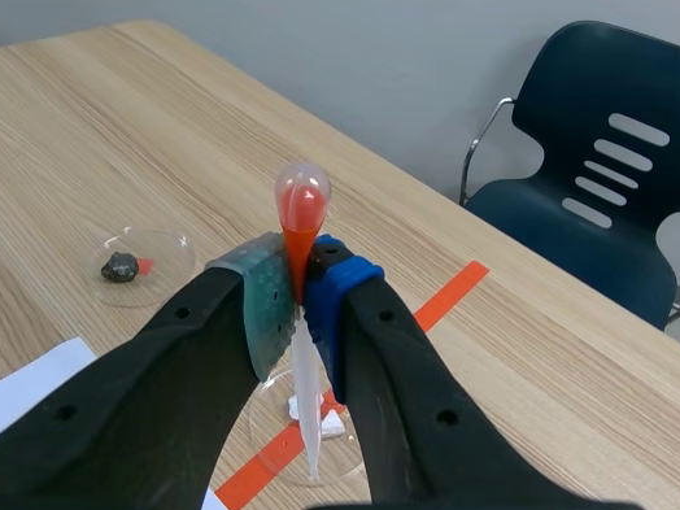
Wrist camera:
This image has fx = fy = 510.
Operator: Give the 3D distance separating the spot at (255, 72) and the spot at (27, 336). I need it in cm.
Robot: Just about 85.4 cm.
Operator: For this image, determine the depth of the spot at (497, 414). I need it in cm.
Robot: The spot at (497, 414) sits about 38.8 cm away.
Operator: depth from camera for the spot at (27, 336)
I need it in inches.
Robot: The camera is 15.1 in from the spot at (27, 336).
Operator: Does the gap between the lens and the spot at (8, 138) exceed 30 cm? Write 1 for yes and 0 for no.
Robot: 1
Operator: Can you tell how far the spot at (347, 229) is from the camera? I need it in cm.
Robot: Roughly 51.1 cm.
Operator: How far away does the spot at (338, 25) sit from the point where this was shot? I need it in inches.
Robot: I'd say 39.3 in.
